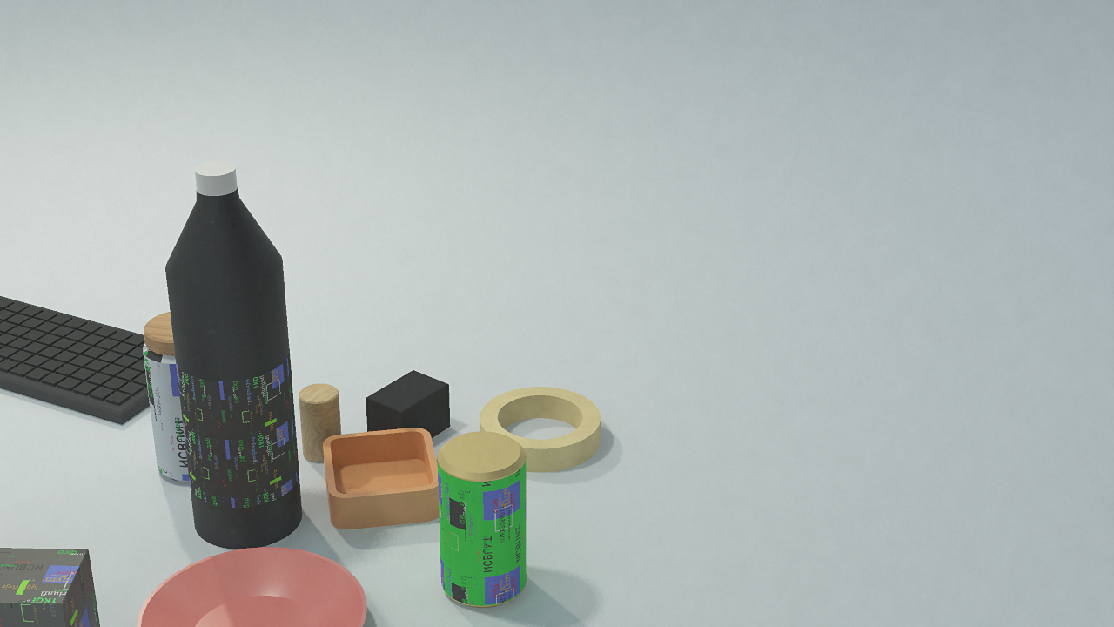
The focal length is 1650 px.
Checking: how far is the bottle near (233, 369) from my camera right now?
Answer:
approximately 4.1 ft
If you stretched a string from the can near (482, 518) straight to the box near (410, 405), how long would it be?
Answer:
approximately 0.8 ft
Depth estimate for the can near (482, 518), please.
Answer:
approximately 4.0 ft
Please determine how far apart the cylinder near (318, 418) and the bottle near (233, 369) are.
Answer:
approximately 0.6 ft
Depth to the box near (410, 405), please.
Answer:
approximately 4.7 ft
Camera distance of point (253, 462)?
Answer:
approximately 4.2 ft
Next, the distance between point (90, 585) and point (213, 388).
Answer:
approximately 0.6 ft
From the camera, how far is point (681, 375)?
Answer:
approximately 5.2 ft
